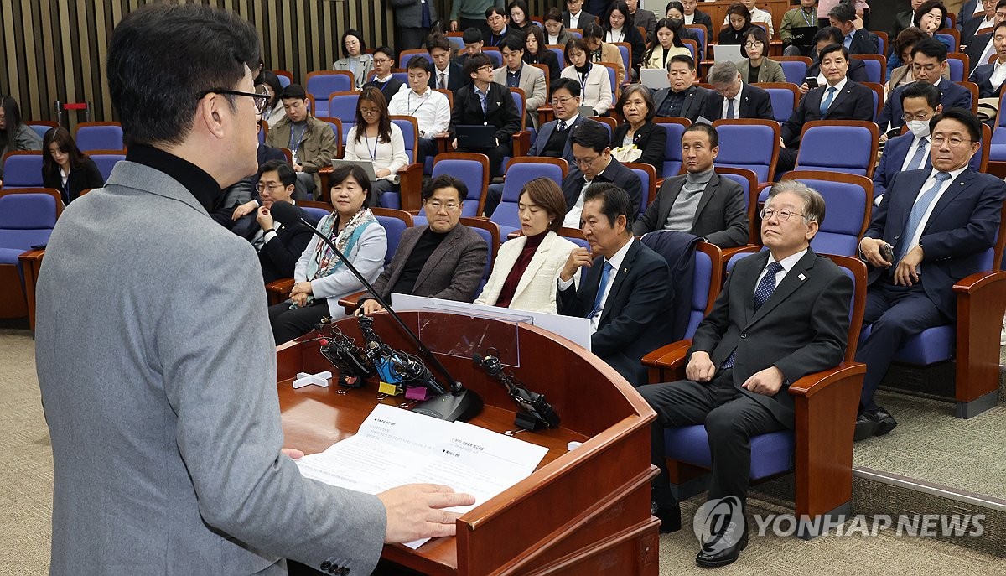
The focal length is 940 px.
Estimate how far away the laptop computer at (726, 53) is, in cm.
713.7
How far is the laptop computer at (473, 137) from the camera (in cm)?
644.9
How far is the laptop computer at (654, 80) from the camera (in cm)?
680.5
